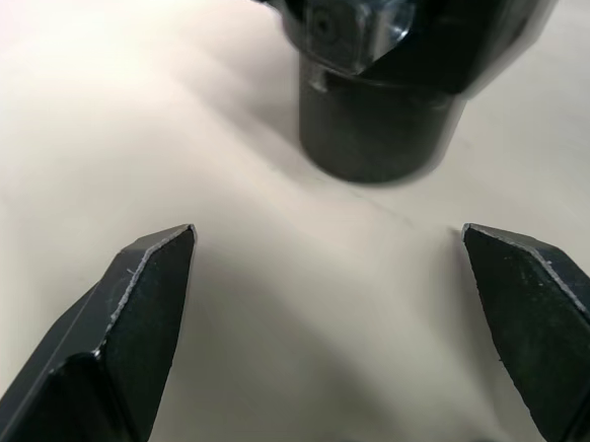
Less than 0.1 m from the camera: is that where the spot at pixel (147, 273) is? Yes.
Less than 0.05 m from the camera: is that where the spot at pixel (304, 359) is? No.
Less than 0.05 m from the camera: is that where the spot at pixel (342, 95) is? No.
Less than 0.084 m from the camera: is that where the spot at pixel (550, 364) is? Yes.
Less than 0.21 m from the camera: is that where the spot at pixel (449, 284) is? Yes.
